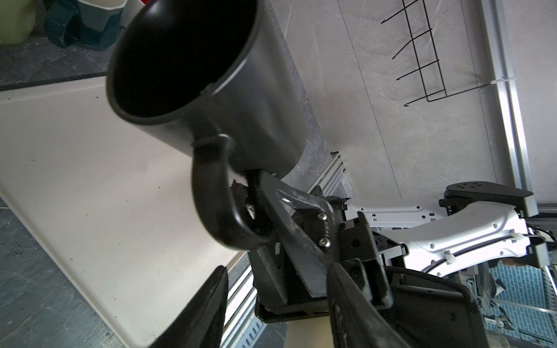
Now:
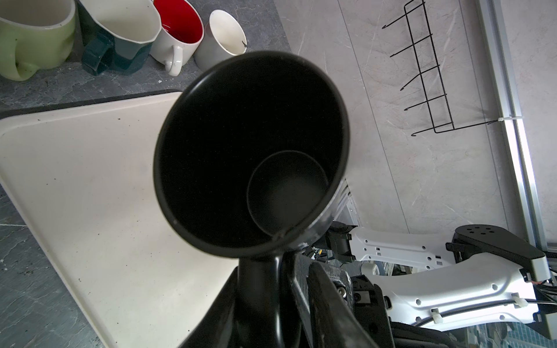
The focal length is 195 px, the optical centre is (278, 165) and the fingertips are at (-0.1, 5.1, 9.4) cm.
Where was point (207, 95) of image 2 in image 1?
[159, 25]
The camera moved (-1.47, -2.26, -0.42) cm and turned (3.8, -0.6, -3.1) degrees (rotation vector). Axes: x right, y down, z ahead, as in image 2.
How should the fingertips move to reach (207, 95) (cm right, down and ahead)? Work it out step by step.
In image 1: (159, 25)
Lens distortion: small
With the camera's turn undone = (159, 25) rotated by (-3.8, 0.6, 3.1) degrees = (174, 39)
Disparity in y = 39 - 95 = -56 px
Pixels from centre = 39 - 165 = -126 px
Depth = (focal length · move down - pixels from centre · move ahead) / disparity = (195 · (-2.26) - (-126) · (-0.42)) / (-56) = (-440.7 - 52.92) / (-56) = -493.62 / (-56) = 8.8 cm
Right of the camera ≈ -3.2 cm
Down from the camera ≈ -2.9 cm
From the fingertips = (right, down, depth) - fingertips = (-3.2, -2.9, 8.8) - (-0.1, 5.1, 9.4) = (-3.1, -8.0, -0.6) cm
Between the fingers? no
